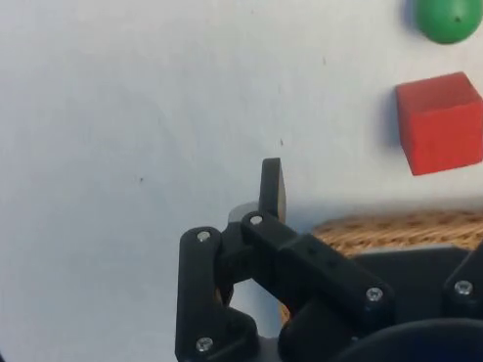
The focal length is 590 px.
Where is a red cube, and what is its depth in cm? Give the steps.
Pixel: (439, 123)
Endpoints: (433, 77), (450, 170)
Size in the image = √((450 − 433)² + (170 − 77)²) = 95 px
Real size ≈ 6.7 cm
Depth = focal length × real size ÷ size in the image = 590 × 6.7 ÷ 95 = 41.6 cm
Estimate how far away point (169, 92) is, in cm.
42.3
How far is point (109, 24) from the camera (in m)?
0.39
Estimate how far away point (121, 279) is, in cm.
52.4
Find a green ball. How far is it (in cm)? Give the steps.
Pixel: (448, 18)
Endpoints: (414, 22), (481, 22)
Size in the image = 481 − 414 = 67 px
Real size ≈ 4.1 cm
Depth = focal length × real size ÷ size in the image = 590 × 4.1 ÷ 67 = 36.1 cm
